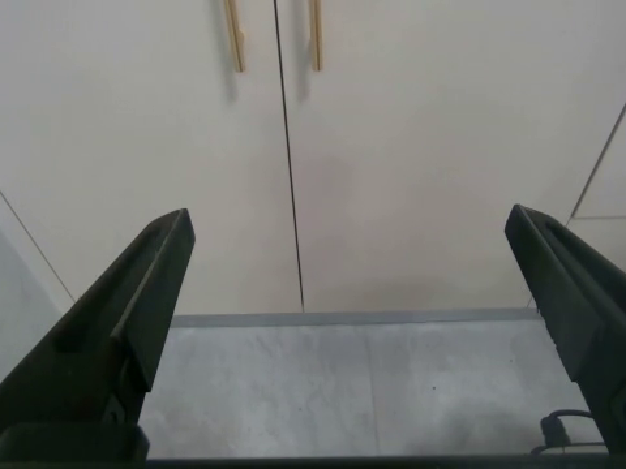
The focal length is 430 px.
Tell me whether the spot at pixel <532, 56> is closer to the camera than the spot at pixel <54, 278>.
Yes.
Depth to the spot at pixel <489, 412>, please. [cm]
72.3 cm.
Quick one: depth of the spot at pixel <492, 181>? [cm]
57.0 cm.
Give me the range from the camera to the spot at pixel <613, 35>. [cm]
44.3 cm.
Depth of the spot at pixel <410, 438> from the viewer? [cm]
69.8 cm.
Estimate the true distance between the spot at pixel <489, 412> and the spot at pixel <492, 181>. [cm]
41.3 cm.
